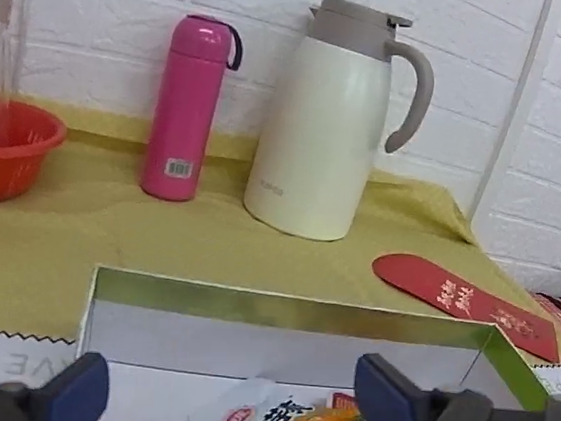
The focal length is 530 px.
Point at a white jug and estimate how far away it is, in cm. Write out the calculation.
Location: (327, 130)
Edges: (284, 233), (392, 14)
Size in the image = √((392 - 284)² + (233 - 14)²) = 244 px
True size ≈ 26.7 cm
Depth = focal length · true size / size in the image = 530 · 26.7 / 244 = 58.0 cm
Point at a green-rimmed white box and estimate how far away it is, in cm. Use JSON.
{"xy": [284, 309], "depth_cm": 31.6}
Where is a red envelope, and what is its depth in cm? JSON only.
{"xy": [462, 302], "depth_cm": 53.6}
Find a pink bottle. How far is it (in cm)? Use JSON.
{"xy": [184, 109], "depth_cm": 54.5}
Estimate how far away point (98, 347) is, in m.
0.312
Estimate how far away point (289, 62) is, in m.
0.565
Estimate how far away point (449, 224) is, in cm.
71.6
